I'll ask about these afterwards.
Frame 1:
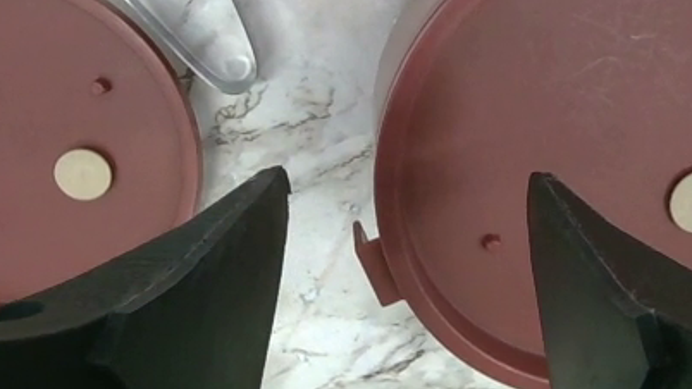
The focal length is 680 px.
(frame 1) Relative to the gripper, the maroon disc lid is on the right.
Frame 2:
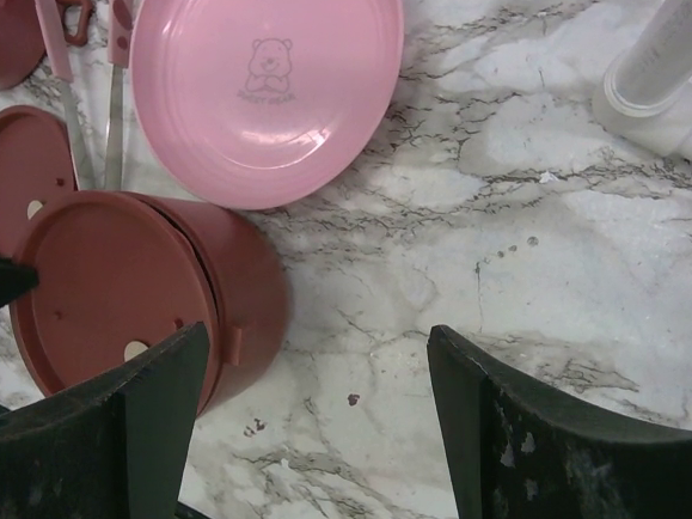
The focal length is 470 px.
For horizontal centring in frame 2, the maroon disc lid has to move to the right.
